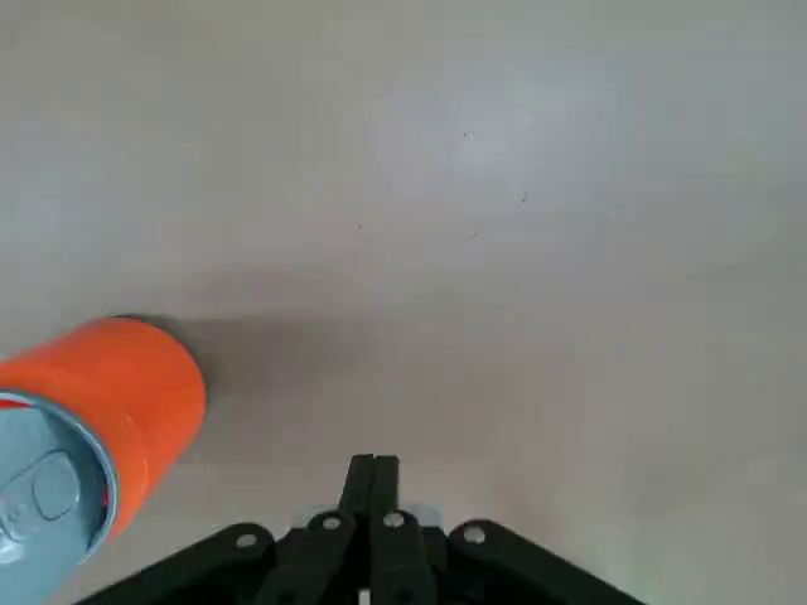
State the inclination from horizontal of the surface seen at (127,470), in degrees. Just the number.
84
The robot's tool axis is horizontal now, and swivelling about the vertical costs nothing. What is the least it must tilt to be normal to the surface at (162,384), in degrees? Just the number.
3
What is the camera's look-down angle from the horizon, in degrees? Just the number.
77
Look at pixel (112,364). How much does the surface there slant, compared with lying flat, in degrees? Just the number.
87
